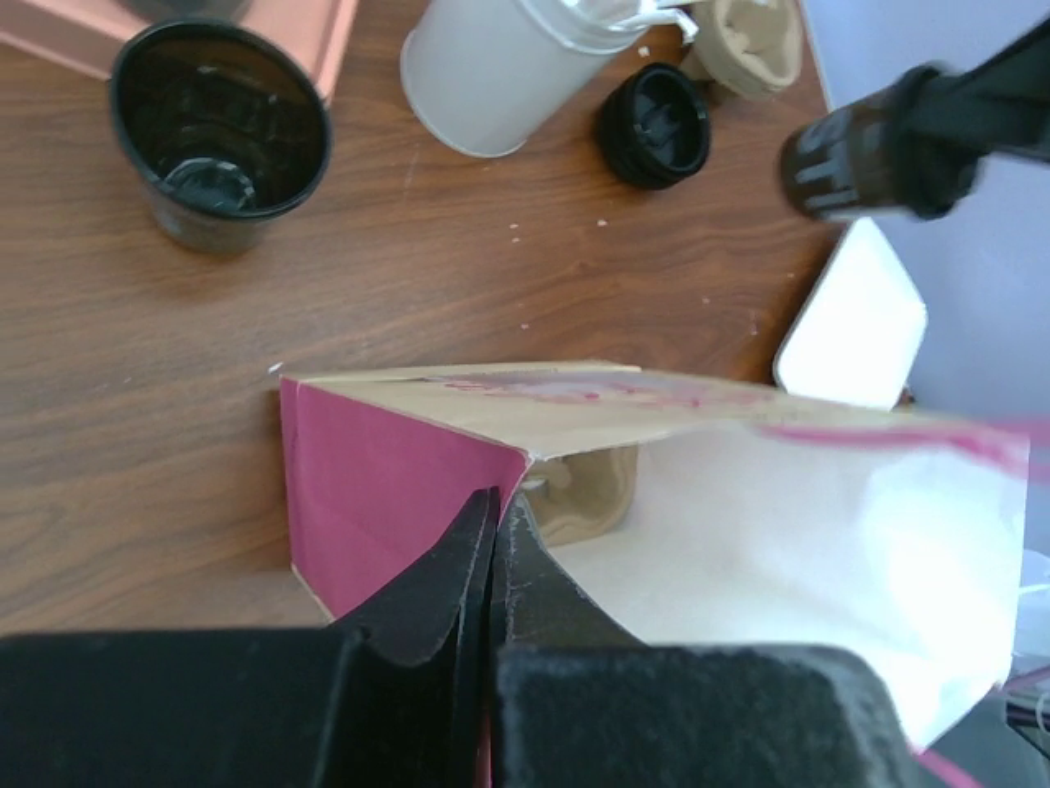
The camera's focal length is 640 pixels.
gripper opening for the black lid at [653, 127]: 9.5 centimetres.
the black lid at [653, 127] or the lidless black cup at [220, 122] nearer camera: The lidless black cup.
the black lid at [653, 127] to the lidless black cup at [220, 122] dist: 32.3 centimetres.
